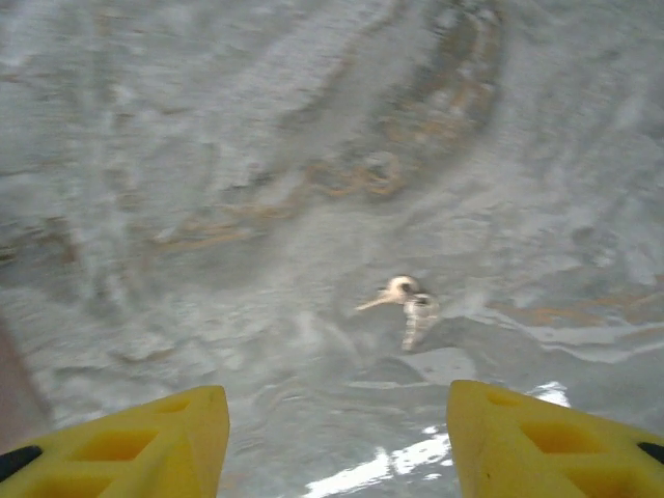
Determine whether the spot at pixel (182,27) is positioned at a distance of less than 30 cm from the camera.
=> yep
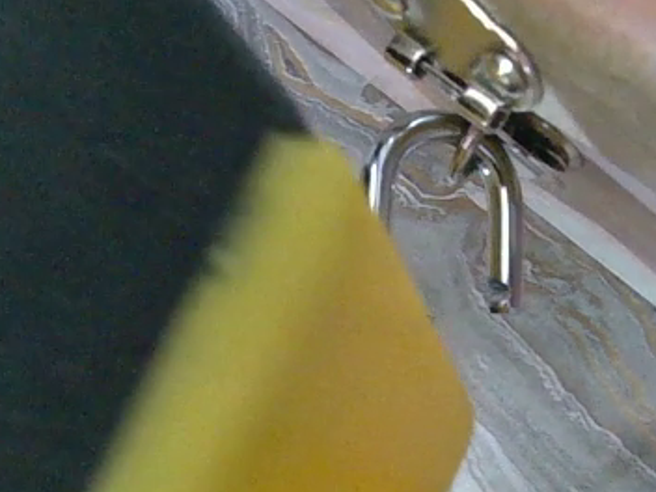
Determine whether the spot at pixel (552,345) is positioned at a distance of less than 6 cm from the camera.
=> nope
